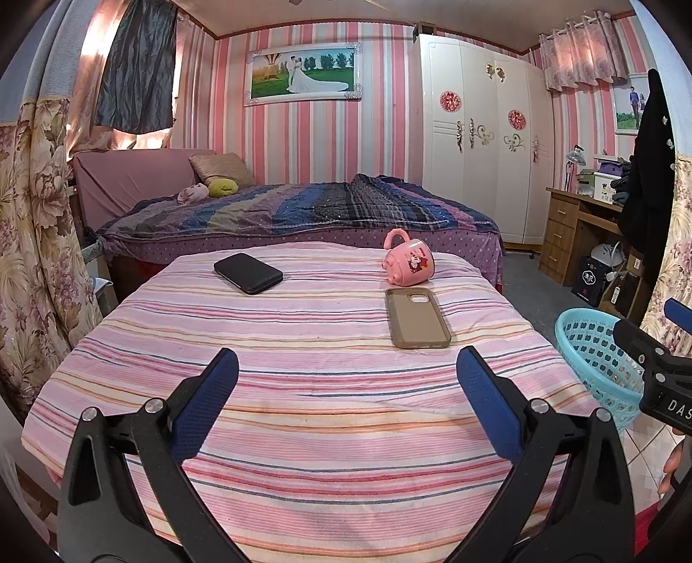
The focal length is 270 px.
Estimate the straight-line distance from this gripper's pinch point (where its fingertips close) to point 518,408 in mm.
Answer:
87

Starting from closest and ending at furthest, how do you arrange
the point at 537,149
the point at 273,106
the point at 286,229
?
the point at 286,229
the point at 537,149
the point at 273,106

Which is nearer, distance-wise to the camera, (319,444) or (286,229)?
(319,444)

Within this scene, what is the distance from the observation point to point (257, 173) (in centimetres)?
281.8

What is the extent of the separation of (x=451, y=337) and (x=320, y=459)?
21.9 centimetres

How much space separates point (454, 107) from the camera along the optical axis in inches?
77.24

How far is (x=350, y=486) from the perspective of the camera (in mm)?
151

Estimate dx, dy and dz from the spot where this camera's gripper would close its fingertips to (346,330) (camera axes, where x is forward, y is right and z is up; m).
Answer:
(0.217, 0.001, -0.037)

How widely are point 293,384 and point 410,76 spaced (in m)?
3.246

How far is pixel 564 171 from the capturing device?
1878 mm

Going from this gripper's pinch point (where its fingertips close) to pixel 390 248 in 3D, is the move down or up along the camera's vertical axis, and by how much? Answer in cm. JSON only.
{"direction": "up", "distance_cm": 8.3}

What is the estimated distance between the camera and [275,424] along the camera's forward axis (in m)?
0.205

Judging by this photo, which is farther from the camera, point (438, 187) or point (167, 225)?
point (438, 187)

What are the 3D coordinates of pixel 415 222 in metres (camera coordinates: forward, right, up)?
(1.033, 0.280, 0.212)

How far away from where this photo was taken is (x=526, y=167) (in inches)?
83.42

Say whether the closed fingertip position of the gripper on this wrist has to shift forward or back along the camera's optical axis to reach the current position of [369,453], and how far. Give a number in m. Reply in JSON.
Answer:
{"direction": "forward", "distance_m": 0.050}

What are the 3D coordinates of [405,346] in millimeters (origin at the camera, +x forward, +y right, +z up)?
(311, 72, -85)

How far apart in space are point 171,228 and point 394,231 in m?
1.099

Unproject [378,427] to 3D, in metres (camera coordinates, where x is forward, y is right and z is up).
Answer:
(0.206, 0.028, -0.132)

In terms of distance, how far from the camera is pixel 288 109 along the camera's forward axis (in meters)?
2.532

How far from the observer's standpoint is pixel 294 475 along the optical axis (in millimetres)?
158

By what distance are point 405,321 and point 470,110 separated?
2.517 m

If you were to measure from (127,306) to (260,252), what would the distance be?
1.041 feet

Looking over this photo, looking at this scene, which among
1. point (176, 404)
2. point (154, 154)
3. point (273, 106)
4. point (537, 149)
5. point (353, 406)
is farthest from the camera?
point (273, 106)

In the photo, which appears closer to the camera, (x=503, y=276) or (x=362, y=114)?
(x=503, y=276)

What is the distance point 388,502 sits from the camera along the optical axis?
13.7 centimetres

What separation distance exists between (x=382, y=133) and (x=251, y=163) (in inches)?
60.01
